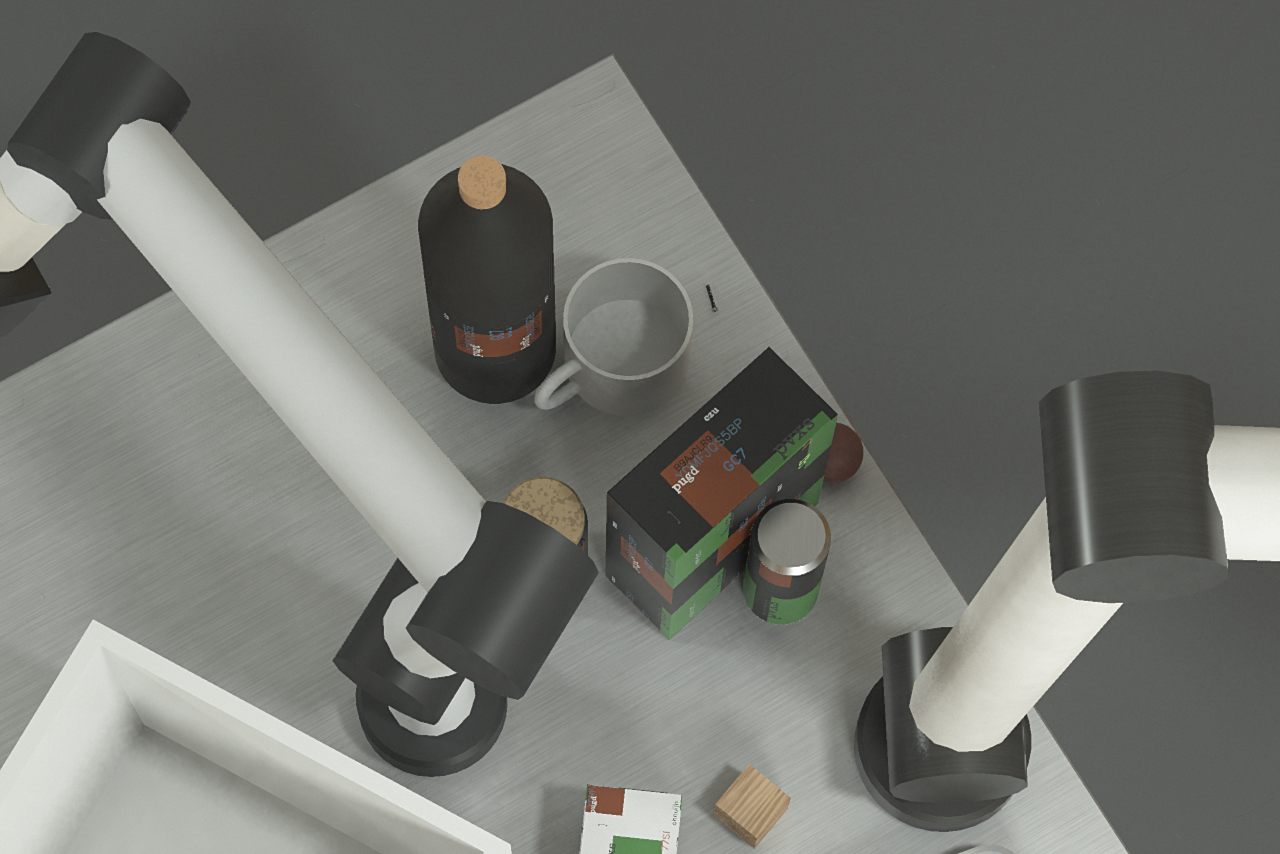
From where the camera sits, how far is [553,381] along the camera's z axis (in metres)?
2.283

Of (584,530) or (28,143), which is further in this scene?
(584,530)

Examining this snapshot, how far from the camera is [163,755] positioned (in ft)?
7.416

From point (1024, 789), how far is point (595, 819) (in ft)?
1.003

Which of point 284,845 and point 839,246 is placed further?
point 839,246

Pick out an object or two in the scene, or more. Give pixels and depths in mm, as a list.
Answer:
- can (786, 561): 2175 mm
- bottle (489, 280): 2124 mm

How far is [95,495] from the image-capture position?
2322 mm

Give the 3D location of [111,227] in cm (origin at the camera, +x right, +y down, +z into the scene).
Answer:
(-52.5, -19.8, 326.8)

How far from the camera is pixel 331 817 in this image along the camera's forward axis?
2.211m

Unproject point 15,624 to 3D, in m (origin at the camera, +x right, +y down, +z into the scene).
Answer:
(-0.435, 0.138, 2.291)

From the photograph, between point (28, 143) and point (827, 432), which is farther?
point (827, 432)

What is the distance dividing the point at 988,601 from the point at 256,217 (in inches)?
59.86

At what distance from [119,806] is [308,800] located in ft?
0.476

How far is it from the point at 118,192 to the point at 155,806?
0.483m

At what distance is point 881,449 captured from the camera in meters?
3.206

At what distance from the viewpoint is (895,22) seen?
3.352 meters

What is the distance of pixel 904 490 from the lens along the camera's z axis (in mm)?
3193

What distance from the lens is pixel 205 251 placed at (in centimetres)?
195.4
